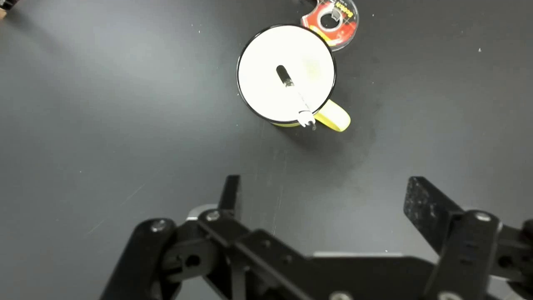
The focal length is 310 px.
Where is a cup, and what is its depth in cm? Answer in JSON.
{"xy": [260, 74], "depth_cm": 29.8}
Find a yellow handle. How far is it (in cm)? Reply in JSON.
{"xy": [334, 116], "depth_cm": 29.8}
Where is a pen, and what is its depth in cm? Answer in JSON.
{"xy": [298, 98], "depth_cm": 28.8}
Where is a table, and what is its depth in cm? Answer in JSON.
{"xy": [146, 125], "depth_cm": 39.3}
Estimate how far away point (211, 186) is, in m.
0.382
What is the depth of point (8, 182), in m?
0.408
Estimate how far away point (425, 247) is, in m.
0.358
